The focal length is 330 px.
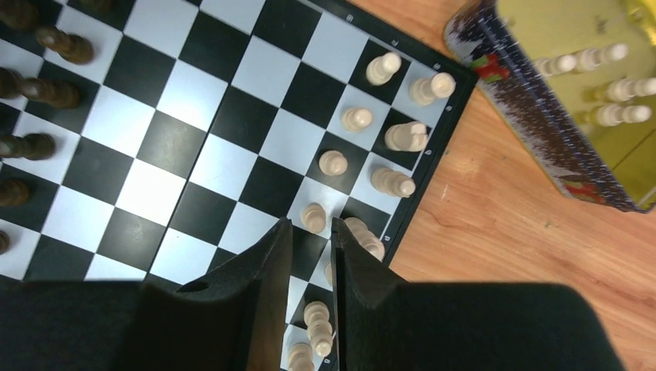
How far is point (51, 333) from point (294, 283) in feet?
0.637

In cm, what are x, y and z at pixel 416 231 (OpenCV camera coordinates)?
(6.7, 3.5, 24.2)

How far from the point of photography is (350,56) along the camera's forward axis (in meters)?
0.204

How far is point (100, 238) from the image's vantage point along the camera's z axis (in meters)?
0.198

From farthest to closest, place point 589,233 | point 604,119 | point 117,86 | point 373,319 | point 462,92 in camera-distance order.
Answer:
point 589,233
point 604,119
point 462,92
point 117,86
point 373,319

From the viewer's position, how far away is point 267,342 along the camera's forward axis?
8.6cm

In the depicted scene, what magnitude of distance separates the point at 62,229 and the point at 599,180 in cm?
32.7

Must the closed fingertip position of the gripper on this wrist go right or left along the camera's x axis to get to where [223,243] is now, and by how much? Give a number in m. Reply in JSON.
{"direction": "left", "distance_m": 0.058}

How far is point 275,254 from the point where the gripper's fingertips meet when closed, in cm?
5.0

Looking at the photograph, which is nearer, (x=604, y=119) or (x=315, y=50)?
(x=315, y=50)

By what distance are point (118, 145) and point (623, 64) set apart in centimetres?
35.0

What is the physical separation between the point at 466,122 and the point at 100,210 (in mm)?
245

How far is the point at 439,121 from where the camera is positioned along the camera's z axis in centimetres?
21.7

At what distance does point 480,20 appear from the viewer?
183mm

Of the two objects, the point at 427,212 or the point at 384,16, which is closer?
the point at 384,16

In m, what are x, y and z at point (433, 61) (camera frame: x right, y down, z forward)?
(0.069, -0.078, 0.211)

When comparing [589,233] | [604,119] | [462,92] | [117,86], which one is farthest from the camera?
[589,233]

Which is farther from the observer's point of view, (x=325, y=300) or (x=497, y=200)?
(x=497, y=200)

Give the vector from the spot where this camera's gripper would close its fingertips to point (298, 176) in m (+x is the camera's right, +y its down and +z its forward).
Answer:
(-0.011, -0.024, 0.060)

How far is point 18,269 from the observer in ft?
0.638

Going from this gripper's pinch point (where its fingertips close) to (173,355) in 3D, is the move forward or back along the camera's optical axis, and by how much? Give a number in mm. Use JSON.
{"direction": "back", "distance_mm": 108}

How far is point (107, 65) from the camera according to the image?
186 millimetres

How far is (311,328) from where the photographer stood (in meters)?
0.210

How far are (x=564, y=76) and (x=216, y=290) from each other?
279 millimetres

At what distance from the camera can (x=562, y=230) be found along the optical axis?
259mm

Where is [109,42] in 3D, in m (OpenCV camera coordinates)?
(-0.121, -0.080, 0.185)

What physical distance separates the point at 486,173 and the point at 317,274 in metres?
0.143
